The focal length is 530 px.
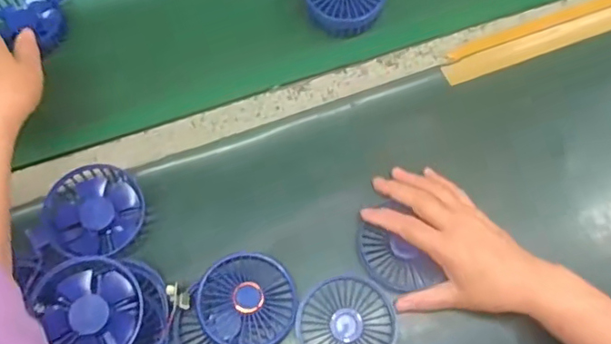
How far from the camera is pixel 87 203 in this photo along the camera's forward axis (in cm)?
49.4

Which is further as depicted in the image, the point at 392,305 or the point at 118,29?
the point at 118,29

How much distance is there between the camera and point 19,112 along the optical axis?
1.431ft

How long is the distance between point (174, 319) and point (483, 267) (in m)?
0.266

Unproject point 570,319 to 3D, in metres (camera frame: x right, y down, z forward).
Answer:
(0.220, 0.123, 0.438)

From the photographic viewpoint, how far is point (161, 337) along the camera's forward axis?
44.7 cm

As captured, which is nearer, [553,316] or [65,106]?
[553,316]

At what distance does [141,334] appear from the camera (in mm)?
438

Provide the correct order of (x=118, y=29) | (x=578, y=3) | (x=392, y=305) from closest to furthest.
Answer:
(x=392, y=305), (x=578, y=3), (x=118, y=29)

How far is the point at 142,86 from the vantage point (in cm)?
68.5

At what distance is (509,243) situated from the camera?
0.455m

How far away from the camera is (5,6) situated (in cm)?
57.3

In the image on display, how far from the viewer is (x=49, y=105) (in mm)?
606

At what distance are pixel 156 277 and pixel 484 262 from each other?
28.2 centimetres

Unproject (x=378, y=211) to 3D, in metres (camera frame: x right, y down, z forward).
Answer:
(0.068, 0.036, 0.490)

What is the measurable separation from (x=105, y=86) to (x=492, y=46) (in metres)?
0.460

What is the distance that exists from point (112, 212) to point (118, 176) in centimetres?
3.6

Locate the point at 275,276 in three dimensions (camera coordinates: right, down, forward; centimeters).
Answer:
(-2.8, 9.7, 49.4)

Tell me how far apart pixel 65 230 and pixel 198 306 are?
0.457 feet

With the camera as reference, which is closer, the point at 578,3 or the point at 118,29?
the point at 578,3

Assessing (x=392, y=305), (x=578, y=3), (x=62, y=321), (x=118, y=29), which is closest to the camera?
(x=62, y=321)

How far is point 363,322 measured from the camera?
47.9 cm

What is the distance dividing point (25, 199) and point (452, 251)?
388 mm
